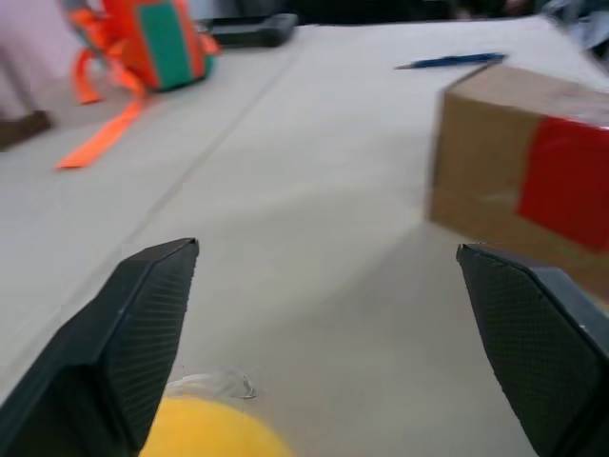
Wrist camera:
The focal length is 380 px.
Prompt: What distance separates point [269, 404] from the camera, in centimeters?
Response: approx. 15.2 cm

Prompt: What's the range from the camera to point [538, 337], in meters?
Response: approx. 0.069 m

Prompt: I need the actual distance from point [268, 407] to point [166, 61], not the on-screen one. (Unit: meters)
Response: approx. 0.455 m

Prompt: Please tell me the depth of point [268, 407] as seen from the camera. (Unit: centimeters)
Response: approx. 15.1 cm

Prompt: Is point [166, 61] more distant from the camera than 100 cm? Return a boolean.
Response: false

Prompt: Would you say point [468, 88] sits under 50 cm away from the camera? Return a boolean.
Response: true

